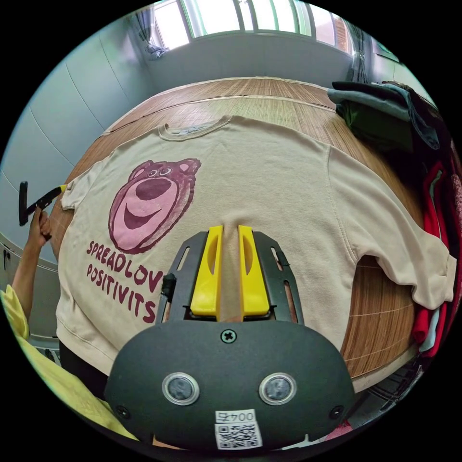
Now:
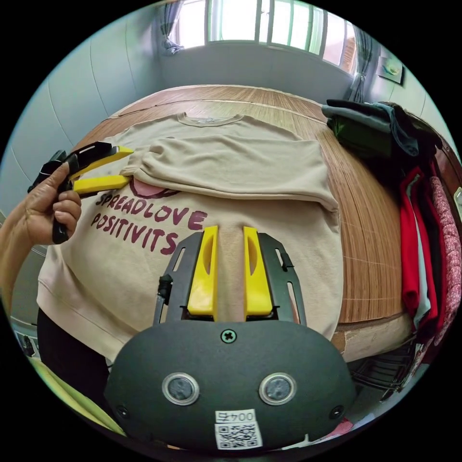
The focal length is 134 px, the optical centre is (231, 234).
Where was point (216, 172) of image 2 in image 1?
[193, 211]
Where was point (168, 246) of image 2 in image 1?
[150, 311]
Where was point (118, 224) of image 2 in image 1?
[107, 278]
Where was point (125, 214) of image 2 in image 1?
[112, 268]
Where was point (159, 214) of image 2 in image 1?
[138, 273]
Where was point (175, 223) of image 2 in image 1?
[153, 286]
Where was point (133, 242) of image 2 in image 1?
[121, 300]
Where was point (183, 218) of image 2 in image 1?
[159, 280]
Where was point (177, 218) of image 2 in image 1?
[154, 280]
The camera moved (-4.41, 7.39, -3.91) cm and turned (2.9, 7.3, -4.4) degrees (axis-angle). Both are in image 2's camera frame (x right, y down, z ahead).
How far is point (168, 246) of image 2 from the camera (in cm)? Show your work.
Same point in image 1: (150, 311)
Lens distortion: too large to triangulate
Depth by eye ≈ 14.6 cm
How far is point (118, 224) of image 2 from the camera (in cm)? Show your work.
Same point in image 1: (107, 278)
Lens distortion: too large to triangulate
Depth by eye ≈ 15.6 cm
